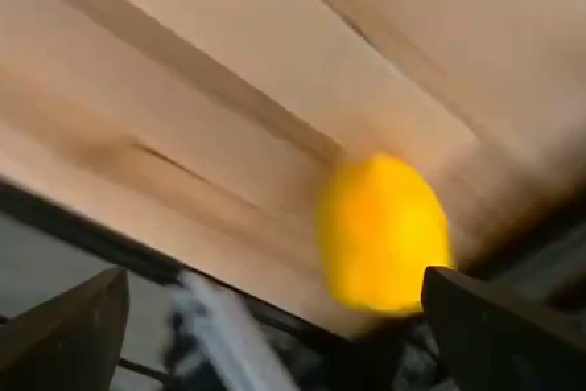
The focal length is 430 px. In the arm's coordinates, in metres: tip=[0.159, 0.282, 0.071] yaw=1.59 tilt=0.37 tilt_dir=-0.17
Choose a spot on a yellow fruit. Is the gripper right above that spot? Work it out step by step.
Yellow fruit: at (382, 215)
Where the gripper would land: (287, 119)
Gap right in the picture ≈ 0.037 m
Gap up in the picture ≈ -0.020 m
Picture right, in the arm's axes = (cos(yaw), sin(yaw)) = (cos(1.59), sin(1.59)) = (-0.019, 1.000)
Picture up, in the arm's axes = (-sin(yaw), cos(yaw)) = (-1.000, -0.019)
Move = gap right × picture right + gap up × picture up = 0.037 × (-0.019, 1.000) + (-0.020) × (-1.000, -0.019) = (0.019, 0.037) m
New position = tip + move = (0.159, 0.282) + (0.019, 0.037) = (0.178, 0.319) m
Length of the move = √(0.019² + 0.037²) = 0.042 m
Lined up (within 0.02 m)? 0.042 ≥ 0.02, so no
